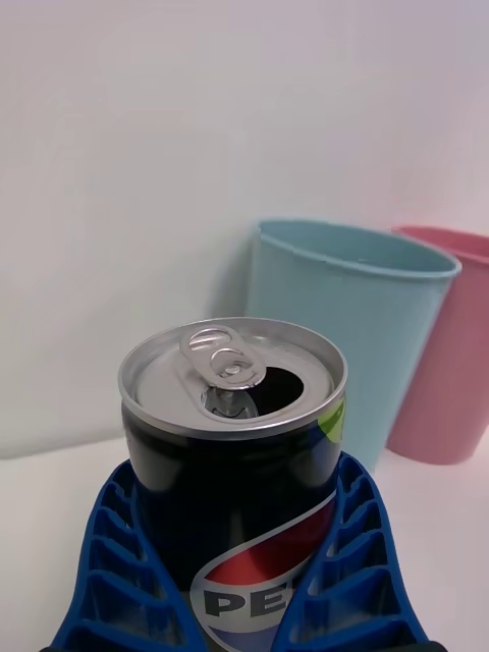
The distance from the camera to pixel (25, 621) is 245 mm.
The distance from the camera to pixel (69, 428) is 379 mm.
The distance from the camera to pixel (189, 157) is 321 mm.
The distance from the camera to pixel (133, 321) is 361 mm.
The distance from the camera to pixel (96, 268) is 327 mm.
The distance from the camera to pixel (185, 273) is 362 mm.
